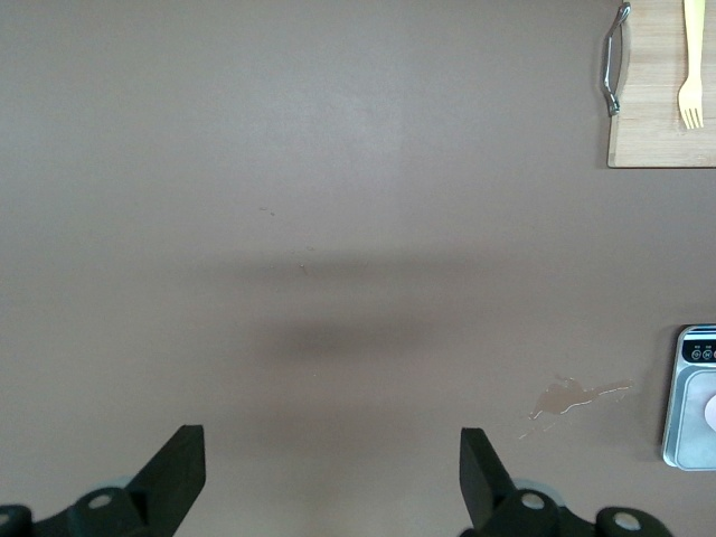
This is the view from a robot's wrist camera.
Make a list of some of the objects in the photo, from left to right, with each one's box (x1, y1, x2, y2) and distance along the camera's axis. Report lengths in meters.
wooden tray: [607, 0, 716, 168], 0.506 m
silver kitchen scale: [662, 324, 716, 471], 0.565 m
yellow fork: [678, 0, 705, 129], 0.492 m

